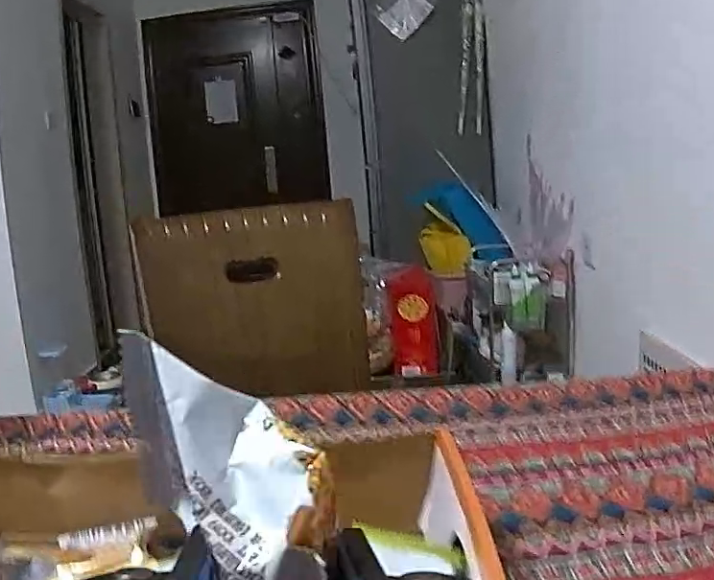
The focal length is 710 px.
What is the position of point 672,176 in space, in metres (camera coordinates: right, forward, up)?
(0.643, 1.346, 0.242)

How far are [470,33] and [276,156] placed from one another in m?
2.114

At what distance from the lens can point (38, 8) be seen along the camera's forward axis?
294.1cm

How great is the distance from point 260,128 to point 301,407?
4310 mm

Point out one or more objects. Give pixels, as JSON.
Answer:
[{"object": "box", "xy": [454, 500]}]

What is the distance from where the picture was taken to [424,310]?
1982 millimetres

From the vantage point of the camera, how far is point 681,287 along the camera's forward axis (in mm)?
1333

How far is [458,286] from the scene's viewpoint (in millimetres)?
2371

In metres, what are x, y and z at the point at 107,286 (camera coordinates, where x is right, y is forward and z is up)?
(-1.383, 3.811, 0.039)

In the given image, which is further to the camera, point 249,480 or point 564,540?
point 564,540

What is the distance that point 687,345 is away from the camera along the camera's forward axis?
1312mm

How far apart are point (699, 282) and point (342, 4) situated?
12.657ft

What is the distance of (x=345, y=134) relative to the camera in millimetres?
4748

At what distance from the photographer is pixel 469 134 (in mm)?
3048

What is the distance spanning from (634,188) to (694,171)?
0.304 metres

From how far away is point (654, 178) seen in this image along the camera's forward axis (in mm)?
1441
